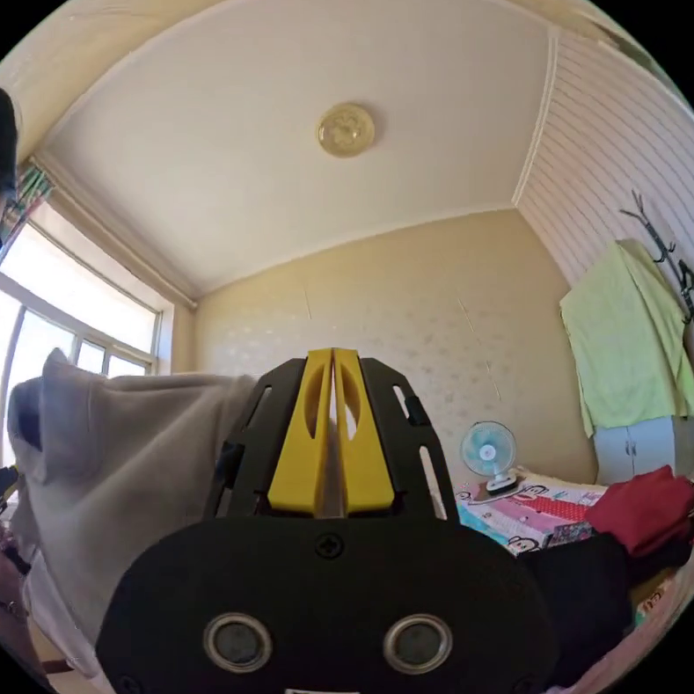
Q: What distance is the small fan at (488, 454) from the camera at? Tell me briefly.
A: The depth is 1.45m.
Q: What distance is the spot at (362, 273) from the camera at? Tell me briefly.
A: The depth is 2.27m.
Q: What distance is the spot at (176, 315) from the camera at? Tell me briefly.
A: The depth is 2.34m.
